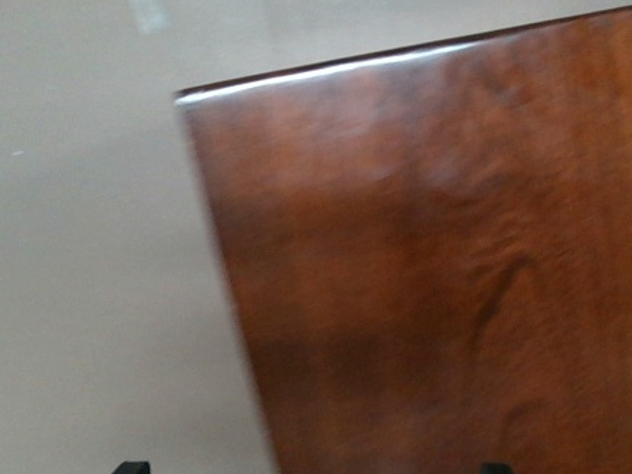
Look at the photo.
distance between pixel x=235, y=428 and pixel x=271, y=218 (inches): 13.3
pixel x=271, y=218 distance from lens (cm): 28.9
